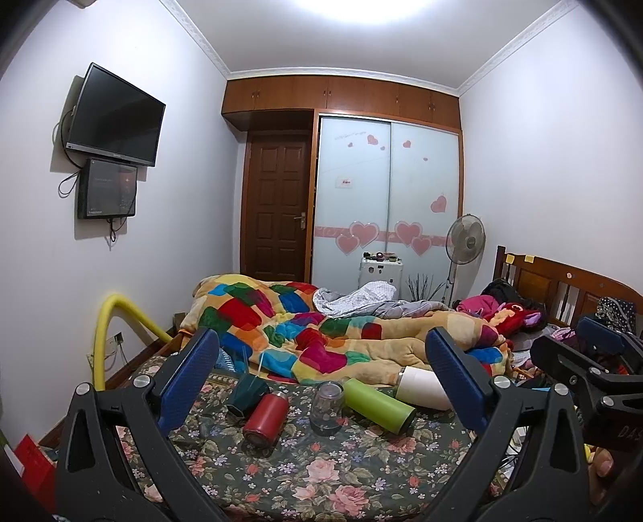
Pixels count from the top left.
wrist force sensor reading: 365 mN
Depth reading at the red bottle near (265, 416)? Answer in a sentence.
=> Its depth is about 37.8 cm.
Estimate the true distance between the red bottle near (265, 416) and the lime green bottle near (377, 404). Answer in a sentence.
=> I'd say 21.6 cm.
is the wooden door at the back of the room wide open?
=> no, it's shut
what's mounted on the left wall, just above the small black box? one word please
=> tv
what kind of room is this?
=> it looks like a bedroom with a messy bed and a wardrobe.
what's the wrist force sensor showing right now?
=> 365 mN
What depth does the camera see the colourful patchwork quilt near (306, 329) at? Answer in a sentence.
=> It's about 95.0 cm away.
